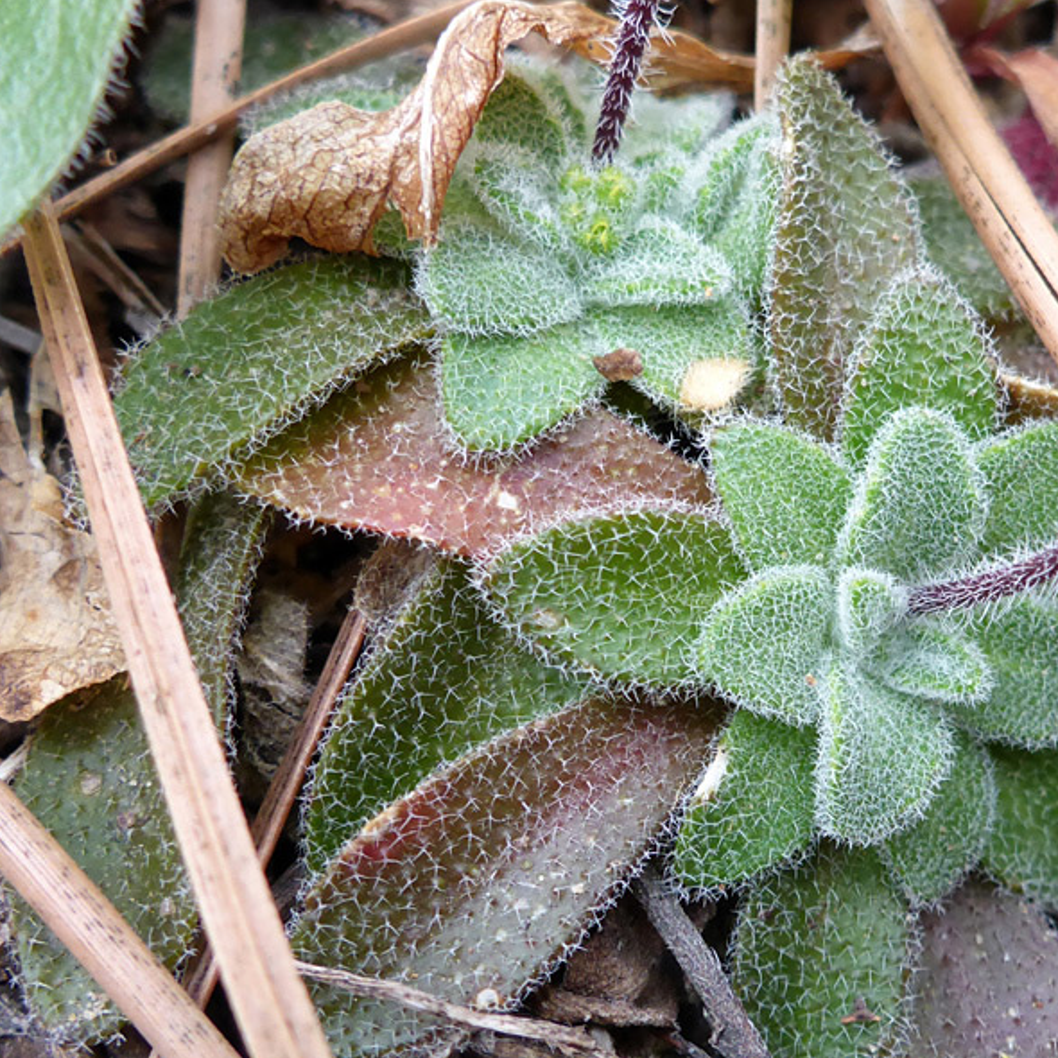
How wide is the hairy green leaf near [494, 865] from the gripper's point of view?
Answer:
5 millimetres.
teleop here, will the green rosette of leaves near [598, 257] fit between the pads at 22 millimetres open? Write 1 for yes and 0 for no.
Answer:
1
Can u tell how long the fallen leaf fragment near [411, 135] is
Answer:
12 millimetres.
